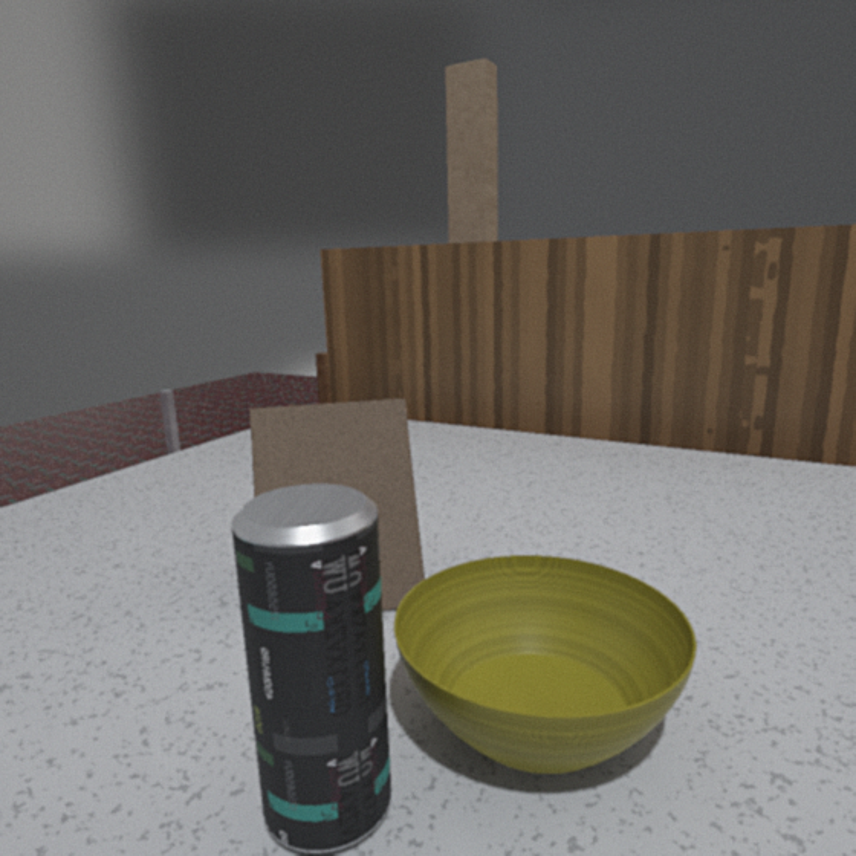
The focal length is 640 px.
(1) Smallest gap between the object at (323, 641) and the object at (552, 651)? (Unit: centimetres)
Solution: 1.3
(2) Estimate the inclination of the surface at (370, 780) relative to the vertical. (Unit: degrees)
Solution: 0
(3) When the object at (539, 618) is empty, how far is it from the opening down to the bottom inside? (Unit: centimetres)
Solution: 4.8
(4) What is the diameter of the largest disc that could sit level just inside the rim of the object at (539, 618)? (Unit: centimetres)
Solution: 13.6
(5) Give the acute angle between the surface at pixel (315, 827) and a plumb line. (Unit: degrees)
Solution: 0
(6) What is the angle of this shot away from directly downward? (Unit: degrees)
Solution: 76
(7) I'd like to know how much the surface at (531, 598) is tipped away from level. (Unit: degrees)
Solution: 61
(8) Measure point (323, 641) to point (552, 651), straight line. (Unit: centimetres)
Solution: 17.9
